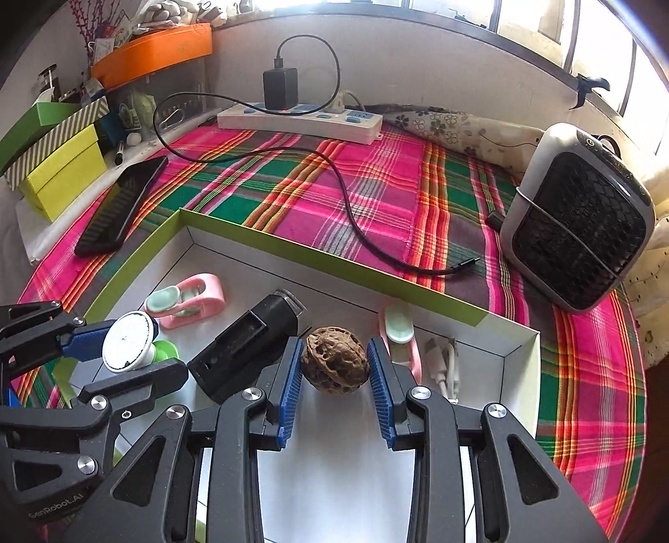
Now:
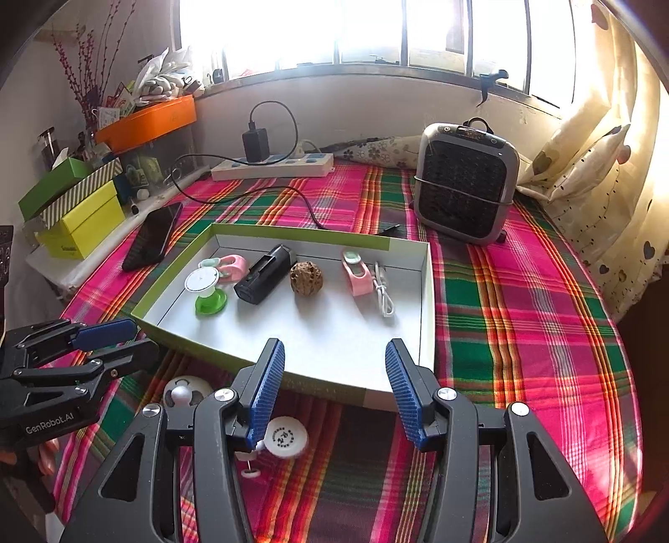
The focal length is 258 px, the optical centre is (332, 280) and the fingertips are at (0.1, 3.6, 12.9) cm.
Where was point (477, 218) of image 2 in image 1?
[582, 283]
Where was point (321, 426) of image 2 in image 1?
out of view
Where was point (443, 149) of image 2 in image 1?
[578, 170]
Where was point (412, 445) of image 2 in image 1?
out of view
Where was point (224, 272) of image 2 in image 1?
[187, 308]
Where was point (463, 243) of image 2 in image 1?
[549, 304]
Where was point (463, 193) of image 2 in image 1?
[580, 242]
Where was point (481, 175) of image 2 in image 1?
[613, 230]
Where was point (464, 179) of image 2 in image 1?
[588, 223]
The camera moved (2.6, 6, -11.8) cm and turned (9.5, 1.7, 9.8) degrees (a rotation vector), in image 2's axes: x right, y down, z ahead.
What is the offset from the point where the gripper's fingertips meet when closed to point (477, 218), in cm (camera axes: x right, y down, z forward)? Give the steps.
Same point in image 1: (582, 283)
Lens distortion: too large to triangulate
Depth ≈ 24.8 cm
Right of the camera ≈ 16.1 cm
Down from the camera ≈ -6.9 cm
Offset = (right, down, depth) - fingertips = (16.1, -6.9, 24.8) - (0.1, 3.6, 12.9) = (16.0, -10.5, 11.9) cm
Would closing now pinch that exact spot? no
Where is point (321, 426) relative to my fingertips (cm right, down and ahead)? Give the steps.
Same point in image 1: out of view, so can't triangulate
Depth ≈ 14.9 cm
Right of the camera ≈ -0.7 cm
Down from the camera ≈ 9.5 cm
Offset = (right, down, depth) - fingertips = (-0.7, 9.5, 14.9) - (0.1, 3.6, 12.9) = (-0.8, 5.9, 2.0) cm
Would closing now pinch that exact spot? no
